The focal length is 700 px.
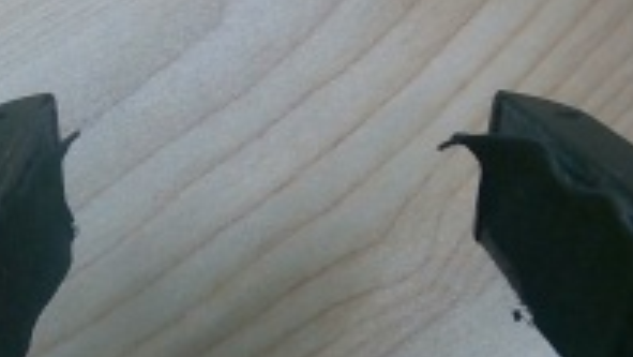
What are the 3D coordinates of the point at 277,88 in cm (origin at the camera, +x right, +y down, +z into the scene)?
(-0.8, -1.8, 13.8)

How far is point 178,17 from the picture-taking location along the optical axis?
0.454 ft

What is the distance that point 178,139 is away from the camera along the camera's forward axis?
131 mm

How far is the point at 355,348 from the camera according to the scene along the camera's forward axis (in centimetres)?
12.7

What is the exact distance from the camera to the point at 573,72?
152 mm

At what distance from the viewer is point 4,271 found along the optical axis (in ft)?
0.251

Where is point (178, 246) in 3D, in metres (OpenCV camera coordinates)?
(-0.025, 0.012, 0.125)

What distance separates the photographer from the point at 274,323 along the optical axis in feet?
0.410

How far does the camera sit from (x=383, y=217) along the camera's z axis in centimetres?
13.5

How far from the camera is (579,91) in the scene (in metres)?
0.151

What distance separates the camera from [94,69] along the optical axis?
0.132 metres

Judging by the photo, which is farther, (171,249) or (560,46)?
(560,46)

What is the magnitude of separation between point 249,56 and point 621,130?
0.254 feet

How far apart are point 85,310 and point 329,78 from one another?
65 millimetres

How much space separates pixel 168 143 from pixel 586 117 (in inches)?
2.81

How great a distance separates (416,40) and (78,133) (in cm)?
7.1

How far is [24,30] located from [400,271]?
86 mm

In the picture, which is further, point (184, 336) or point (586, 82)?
point (586, 82)

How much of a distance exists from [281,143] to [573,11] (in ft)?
0.235

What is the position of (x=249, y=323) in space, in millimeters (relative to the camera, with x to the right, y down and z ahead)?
(-12, 26, 124)

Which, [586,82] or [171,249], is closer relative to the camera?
[171,249]
